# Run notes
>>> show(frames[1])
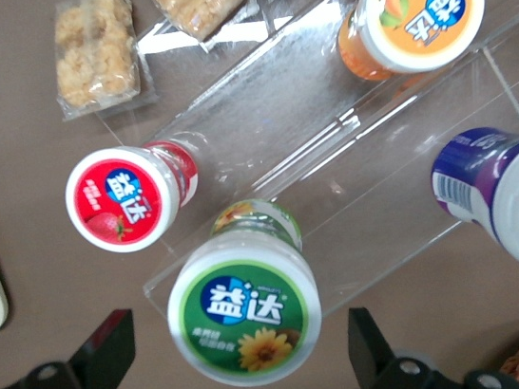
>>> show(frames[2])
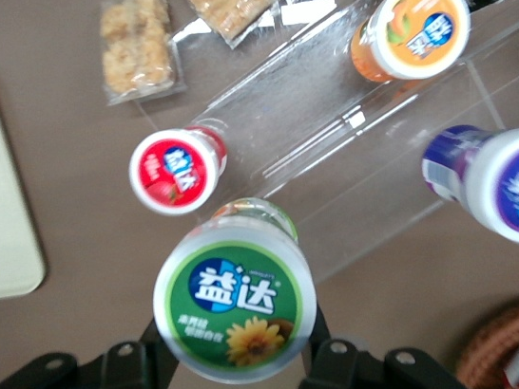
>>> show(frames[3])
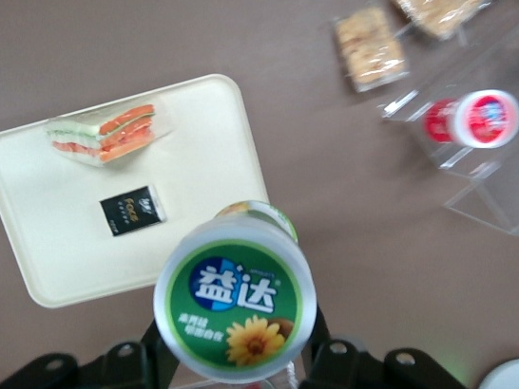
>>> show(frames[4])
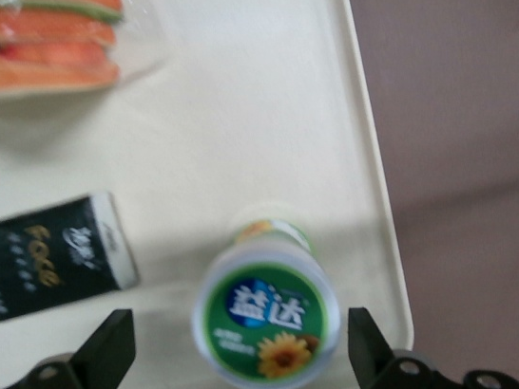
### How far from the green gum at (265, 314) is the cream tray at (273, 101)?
12.2 centimetres.

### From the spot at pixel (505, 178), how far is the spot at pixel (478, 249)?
4.4 centimetres.

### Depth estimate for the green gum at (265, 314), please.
13.1 centimetres.

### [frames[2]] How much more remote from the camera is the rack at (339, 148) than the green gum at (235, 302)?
13.7 centimetres.

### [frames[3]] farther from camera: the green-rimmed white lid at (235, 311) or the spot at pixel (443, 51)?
The spot at pixel (443, 51).

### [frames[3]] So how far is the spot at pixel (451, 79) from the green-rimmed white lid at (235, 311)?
50.0 centimetres.

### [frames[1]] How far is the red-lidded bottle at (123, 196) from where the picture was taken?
18.6 centimetres.

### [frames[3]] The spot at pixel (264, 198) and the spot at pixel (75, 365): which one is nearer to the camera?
The spot at pixel (75, 365).

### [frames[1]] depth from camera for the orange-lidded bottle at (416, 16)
16.3 centimetres.

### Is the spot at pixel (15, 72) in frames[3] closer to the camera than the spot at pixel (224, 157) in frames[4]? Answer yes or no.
No.

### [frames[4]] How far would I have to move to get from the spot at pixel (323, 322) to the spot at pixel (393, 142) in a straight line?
12.0 centimetres.

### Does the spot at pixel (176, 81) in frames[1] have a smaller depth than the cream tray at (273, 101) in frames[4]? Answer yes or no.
No.

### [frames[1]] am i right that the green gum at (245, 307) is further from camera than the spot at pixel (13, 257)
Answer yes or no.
No.

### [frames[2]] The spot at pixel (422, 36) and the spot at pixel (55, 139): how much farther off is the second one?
20.0 centimetres.

